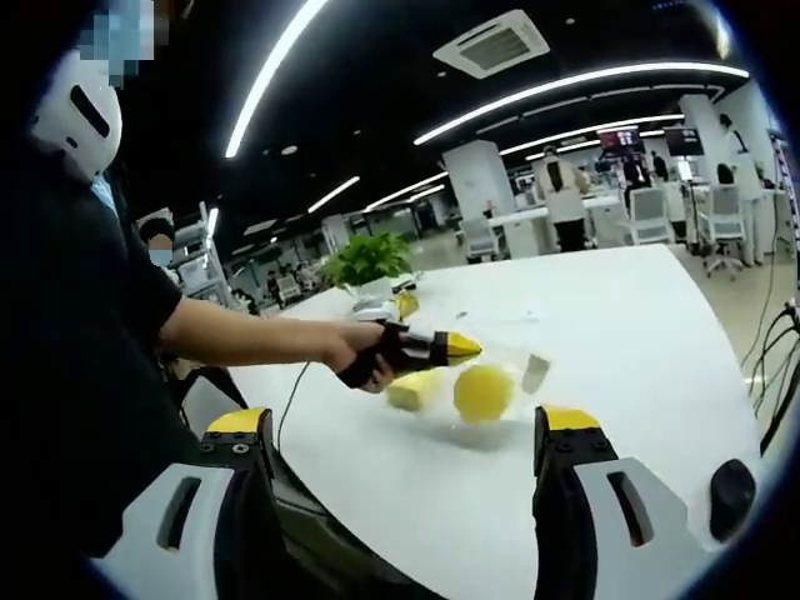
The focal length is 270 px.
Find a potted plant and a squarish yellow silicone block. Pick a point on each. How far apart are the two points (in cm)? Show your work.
Potted plant: pixel (365, 265), depth ≈ 100.0 cm
Squarish yellow silicone block: pixel (409, 393), depth ≈ 42.8 cm
Offset across the image ≈ 31.9 cm
Depth offset = 100.0 − 42.8 = 57.2 cm
Total distance = √(offset across the image² + depth offset²) = √(31.9² + 57.2²) = 65.5 cm
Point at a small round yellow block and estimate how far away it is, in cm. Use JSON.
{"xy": [484, 388], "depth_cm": 29.9}
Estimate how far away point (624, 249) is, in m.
0.74
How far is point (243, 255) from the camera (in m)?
5.02
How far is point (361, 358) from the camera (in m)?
0.34
